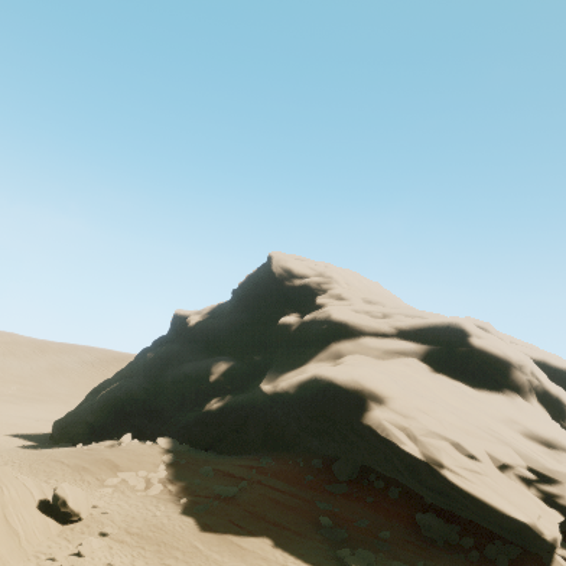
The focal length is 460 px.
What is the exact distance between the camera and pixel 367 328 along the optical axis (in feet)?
107

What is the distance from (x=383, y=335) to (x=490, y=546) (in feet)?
53.2

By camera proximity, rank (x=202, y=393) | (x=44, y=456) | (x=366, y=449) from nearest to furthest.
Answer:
(x=366, y=449) → (x=44, y=456) → (x=202, y=393)

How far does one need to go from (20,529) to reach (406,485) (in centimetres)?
1625

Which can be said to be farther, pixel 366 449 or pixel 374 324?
pixel 374 324

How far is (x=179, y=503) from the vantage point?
20.5 metres

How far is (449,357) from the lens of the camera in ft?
95.4

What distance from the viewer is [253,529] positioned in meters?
18.0

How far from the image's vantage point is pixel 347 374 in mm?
24247

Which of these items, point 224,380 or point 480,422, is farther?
point 224,380

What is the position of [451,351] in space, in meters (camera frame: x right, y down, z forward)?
(10.07, 4.31, 29.34)

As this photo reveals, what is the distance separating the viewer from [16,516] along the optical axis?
15795 millimetres

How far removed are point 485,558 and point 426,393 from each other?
330 inches

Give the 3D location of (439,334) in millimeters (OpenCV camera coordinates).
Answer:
(9992, 3466, 31284)

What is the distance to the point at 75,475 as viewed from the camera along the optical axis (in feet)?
75.8

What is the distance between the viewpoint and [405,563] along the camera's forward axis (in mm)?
16486

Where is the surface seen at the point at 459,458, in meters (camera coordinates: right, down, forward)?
(7.02, 7.15, 19.11)

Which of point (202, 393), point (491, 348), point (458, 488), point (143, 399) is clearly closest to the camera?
point (458, 488)

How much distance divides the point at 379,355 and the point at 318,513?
11.9m

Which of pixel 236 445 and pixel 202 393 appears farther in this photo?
pixel 202 393

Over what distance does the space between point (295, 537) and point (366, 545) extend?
2.71 metres

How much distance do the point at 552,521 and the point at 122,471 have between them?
19.8 m

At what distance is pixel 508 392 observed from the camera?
2714cm
